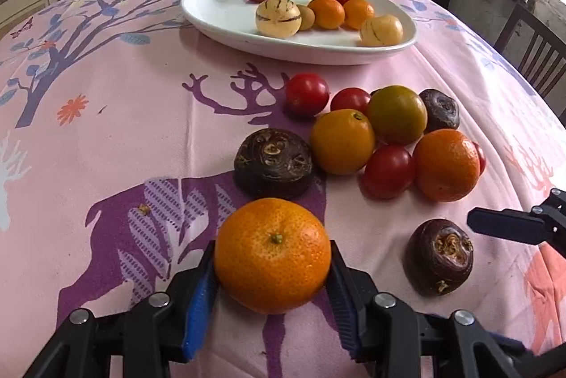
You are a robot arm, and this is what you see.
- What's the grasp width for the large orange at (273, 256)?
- approx. 4.3 centimeters
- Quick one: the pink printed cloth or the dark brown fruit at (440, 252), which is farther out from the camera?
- the pink printed cloth
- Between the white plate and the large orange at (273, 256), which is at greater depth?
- the white plate
